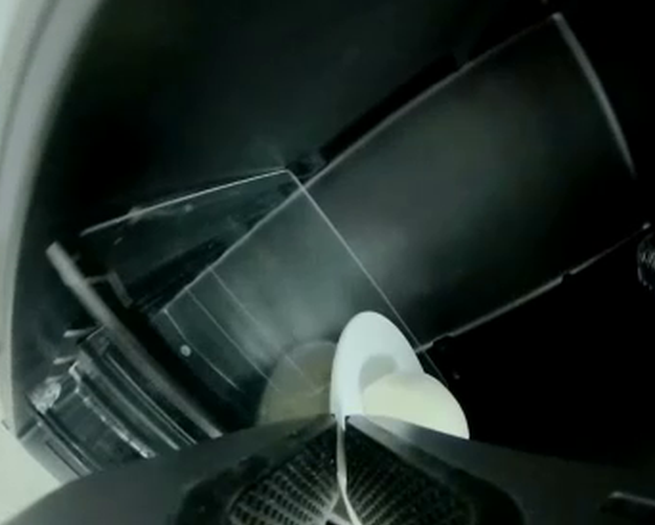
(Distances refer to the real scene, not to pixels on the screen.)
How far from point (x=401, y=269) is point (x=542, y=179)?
Somewhere around 8.0 inches.

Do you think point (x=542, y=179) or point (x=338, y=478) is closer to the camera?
Pretty sure it's point (x=338, y=478).

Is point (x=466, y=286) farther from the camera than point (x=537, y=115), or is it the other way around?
Point (x=466, y=286), by depth.

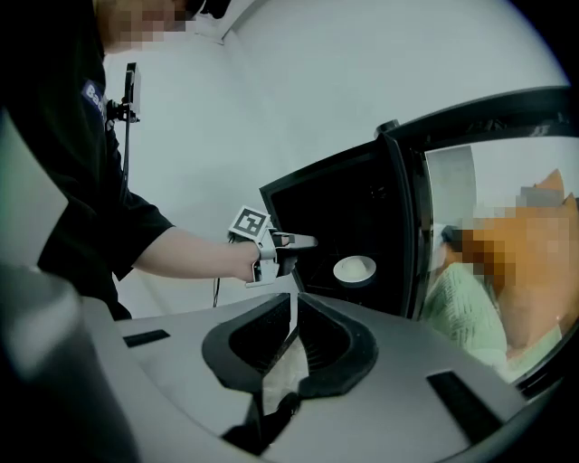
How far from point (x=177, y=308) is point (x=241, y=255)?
Somewhere around 20.5 inches.

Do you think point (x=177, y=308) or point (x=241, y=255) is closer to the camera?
Pretty sure it's point (x=241, y=255).

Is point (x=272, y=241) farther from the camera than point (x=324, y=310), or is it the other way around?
Point (x=272, y=241), by depth.

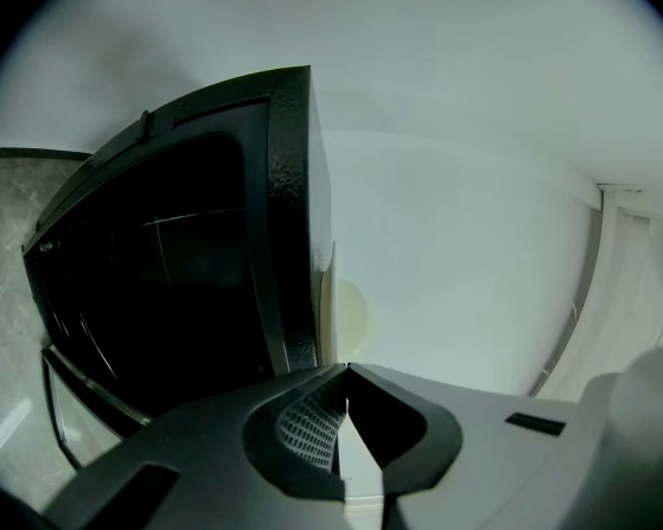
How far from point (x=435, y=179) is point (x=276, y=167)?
Somewhere around 23.4 inches.

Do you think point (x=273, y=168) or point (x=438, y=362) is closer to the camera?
Pretty sure it's point (x=273, y=168).

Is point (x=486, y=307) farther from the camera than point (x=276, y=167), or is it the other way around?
Point (x=486, y=307), by depth.

